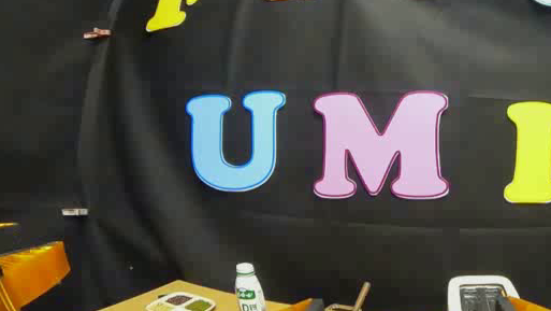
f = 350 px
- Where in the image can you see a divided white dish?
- <180, 308>
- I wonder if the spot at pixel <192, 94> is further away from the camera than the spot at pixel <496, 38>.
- yep
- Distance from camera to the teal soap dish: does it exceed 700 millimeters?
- I can't spot any teal soap dish.
